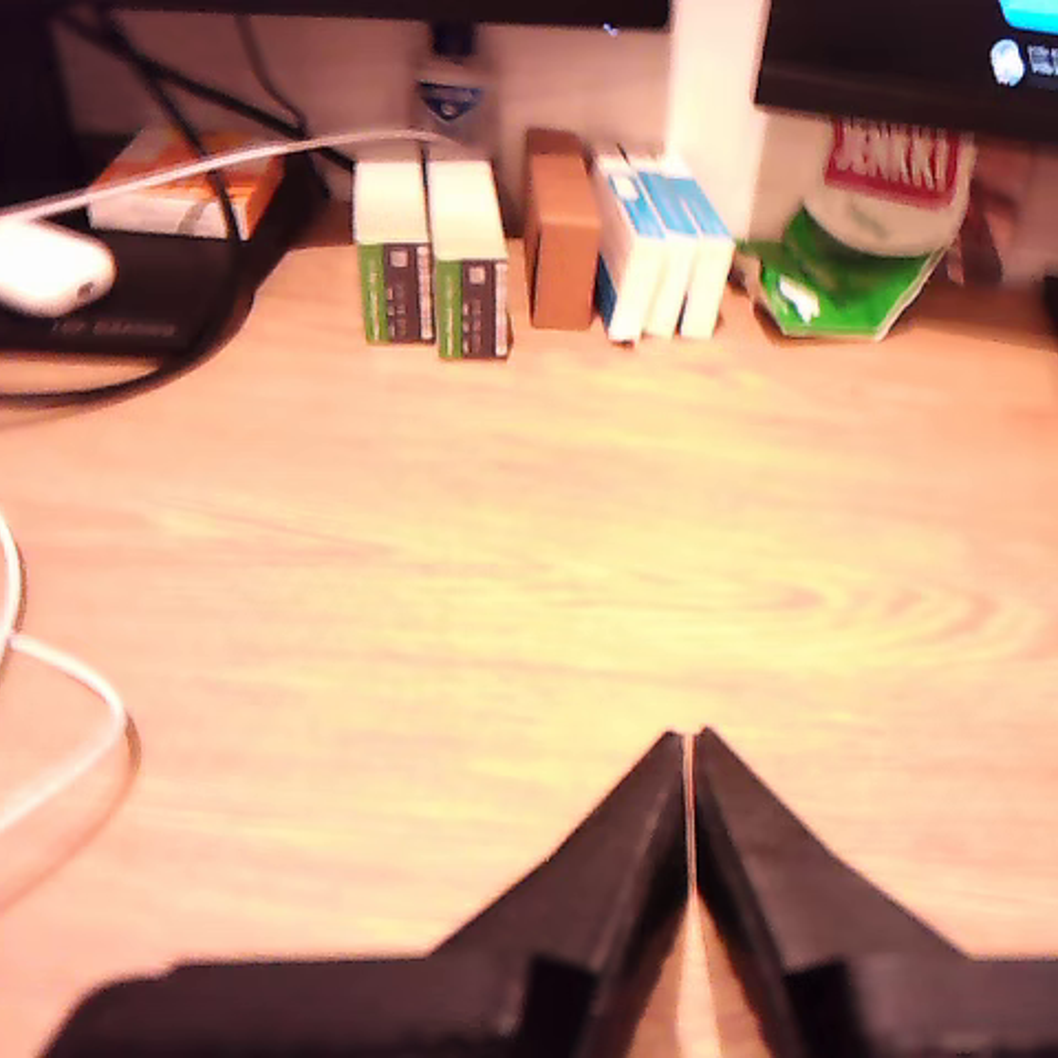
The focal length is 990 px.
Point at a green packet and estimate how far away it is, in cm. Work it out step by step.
Location: (838, 276)
Edges: (757, 260), (907, 306)
Size in pixels = sqrt((907 - 757)**2 + (306 - 260)**2) = 157 px
Physical size ~ 8.6 cm
Depth = focal length * physical size / size in pixels = 990 * 8.6 / 157 = 54.2 cm
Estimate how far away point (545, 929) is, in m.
0.083
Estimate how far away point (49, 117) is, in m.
0.497
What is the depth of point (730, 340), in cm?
50.5
